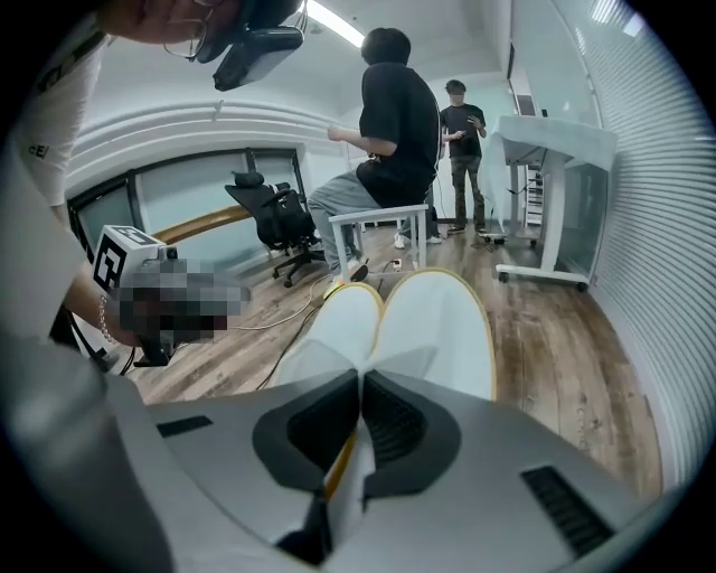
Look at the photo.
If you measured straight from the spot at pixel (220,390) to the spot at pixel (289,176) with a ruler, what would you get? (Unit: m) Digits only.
3.26
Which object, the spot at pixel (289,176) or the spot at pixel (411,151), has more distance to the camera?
spot at pixel (289,176)
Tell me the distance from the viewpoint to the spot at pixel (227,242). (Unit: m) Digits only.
2.05
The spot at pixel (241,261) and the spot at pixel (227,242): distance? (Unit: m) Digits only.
0.34
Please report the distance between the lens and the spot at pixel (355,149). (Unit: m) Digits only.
2.86
